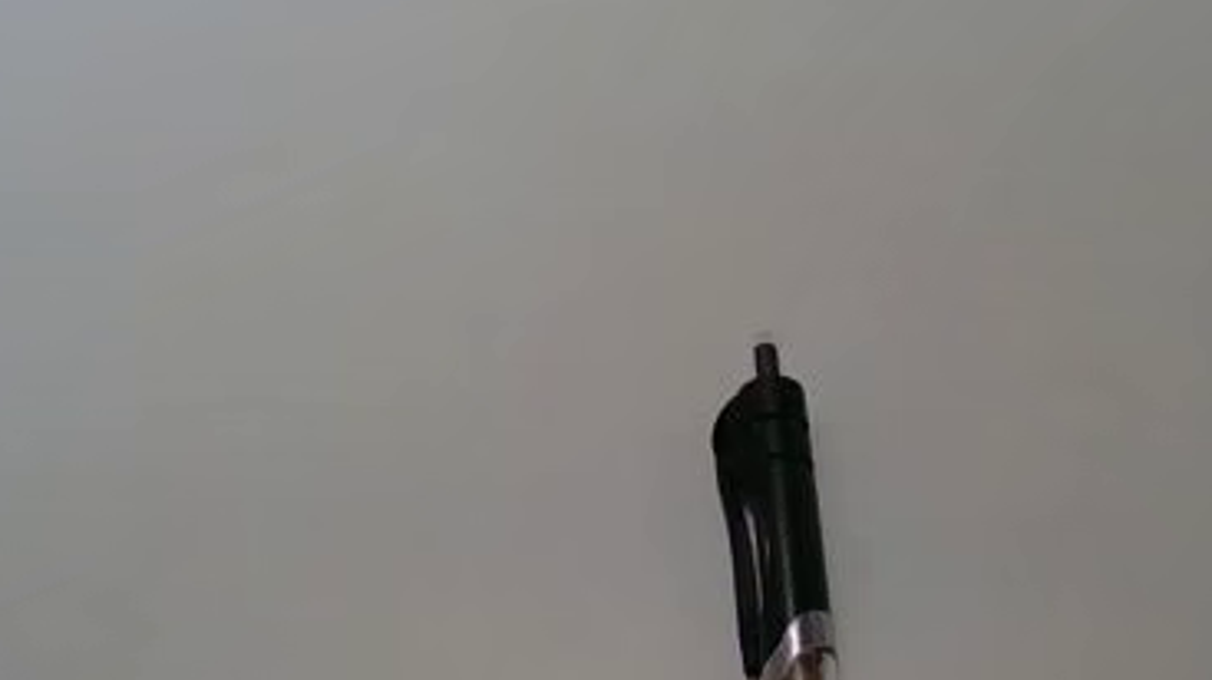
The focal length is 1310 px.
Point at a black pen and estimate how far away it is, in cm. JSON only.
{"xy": [757, 437], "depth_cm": 20.2}
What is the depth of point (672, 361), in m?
0.224
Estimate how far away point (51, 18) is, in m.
0.276
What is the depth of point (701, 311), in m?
0.229
